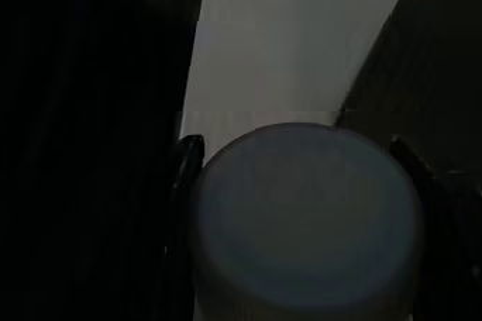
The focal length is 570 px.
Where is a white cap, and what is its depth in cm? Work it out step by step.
Pixel: (306, 214)
Edge pixels: (192, 250), (420, 250)
Span in pixels = 420 − 192 = 228 px
Actual span ≈ 3.3 cm
Distance from the camera = focal length × actual span / span in pixels = 570 × 3.3 / 228 = 8.2 cm
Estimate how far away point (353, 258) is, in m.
0.079
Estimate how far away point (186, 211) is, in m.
0.085
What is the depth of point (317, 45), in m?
0.480
